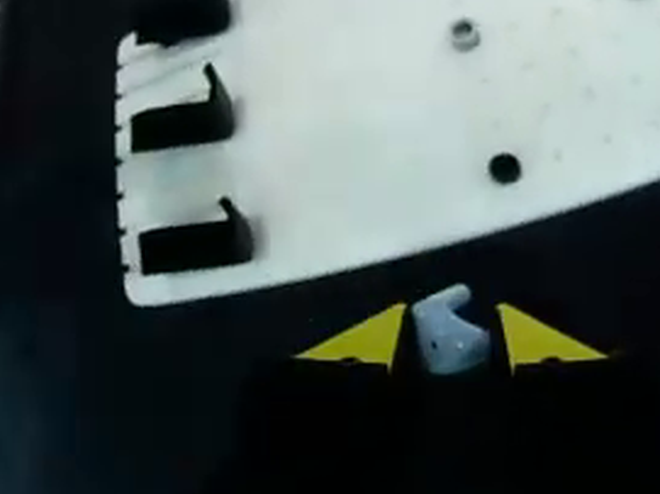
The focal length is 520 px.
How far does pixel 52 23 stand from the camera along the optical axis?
333mm

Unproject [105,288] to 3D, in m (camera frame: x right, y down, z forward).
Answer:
(-0.126, 0.028, 0.269)

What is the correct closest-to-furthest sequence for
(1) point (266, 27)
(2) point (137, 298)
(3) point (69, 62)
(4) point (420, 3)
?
(4) point (420, 3)
(1) point (266, 27)
(2) point (137, 298)
(3) point (69, 62)

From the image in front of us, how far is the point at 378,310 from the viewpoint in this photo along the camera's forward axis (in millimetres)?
204

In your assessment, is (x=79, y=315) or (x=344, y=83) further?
(x=79, y=315)

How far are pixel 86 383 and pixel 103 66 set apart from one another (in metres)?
0.188

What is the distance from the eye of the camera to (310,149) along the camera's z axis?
0.218 metres

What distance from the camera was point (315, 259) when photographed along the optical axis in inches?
8.41

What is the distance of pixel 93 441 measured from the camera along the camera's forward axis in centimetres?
27.1

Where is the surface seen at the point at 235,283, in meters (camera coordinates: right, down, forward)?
(-0.043, 0.017, 0.230)

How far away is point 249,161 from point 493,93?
11.2 centimetres

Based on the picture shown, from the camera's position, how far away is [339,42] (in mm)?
217

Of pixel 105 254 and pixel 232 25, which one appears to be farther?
pixel 105 254

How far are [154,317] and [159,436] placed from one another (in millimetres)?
63

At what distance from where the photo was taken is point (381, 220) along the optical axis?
203 mm

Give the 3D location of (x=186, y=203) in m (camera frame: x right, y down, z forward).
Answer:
(-0.071, -0.018, 0.246)

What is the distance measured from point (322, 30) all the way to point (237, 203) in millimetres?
87

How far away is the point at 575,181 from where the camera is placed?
0.170m

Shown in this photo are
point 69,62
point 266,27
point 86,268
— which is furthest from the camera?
point 69,62

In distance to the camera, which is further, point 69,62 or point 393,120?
point 69,62

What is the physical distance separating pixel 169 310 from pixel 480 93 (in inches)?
7.01

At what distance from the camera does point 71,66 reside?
0.309 meters

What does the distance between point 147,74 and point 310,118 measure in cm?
11.3
